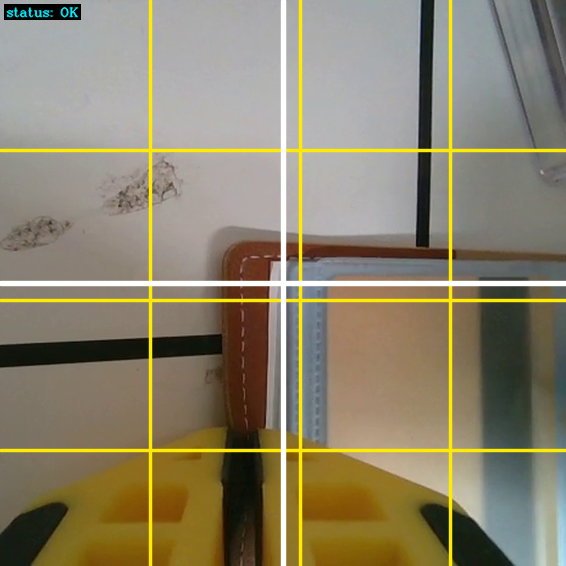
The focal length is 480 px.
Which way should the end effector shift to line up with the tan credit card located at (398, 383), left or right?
right
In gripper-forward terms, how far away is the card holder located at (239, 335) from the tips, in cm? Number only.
1.0
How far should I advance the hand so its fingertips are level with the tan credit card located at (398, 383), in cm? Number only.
1.1
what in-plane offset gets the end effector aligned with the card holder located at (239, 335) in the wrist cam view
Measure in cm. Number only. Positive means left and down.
[+0.1, -2.0]
